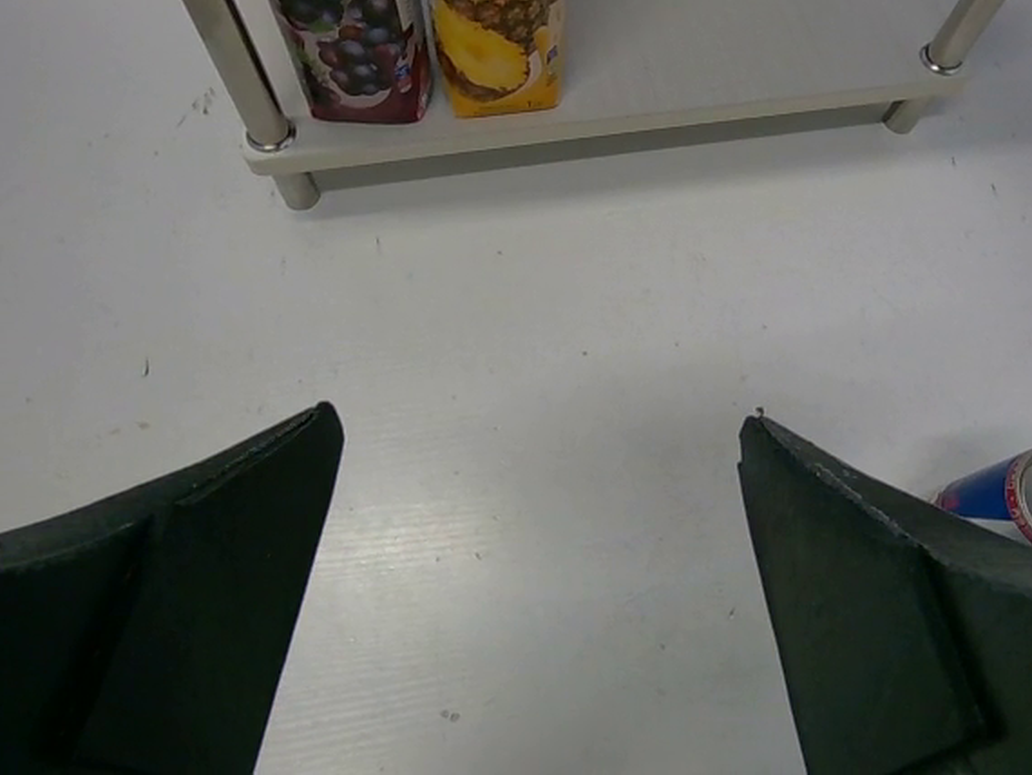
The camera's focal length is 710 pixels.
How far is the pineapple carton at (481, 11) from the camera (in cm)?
38.5
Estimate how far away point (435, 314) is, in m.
0.466
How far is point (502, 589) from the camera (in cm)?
40.0
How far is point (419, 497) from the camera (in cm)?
41.8
